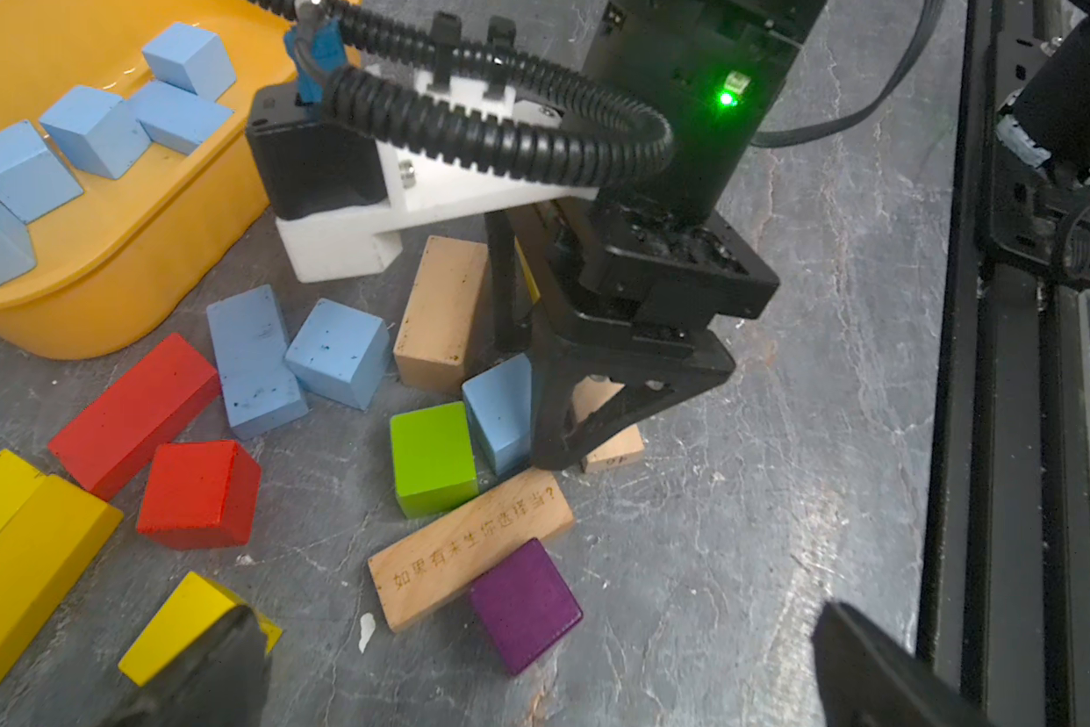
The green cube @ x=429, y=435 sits 0.224 metres from the camera.
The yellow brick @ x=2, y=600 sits 0.203 metres from the camera.
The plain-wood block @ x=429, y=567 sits 0.214 metres from the camera.
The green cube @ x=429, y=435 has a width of 0.029 metres.
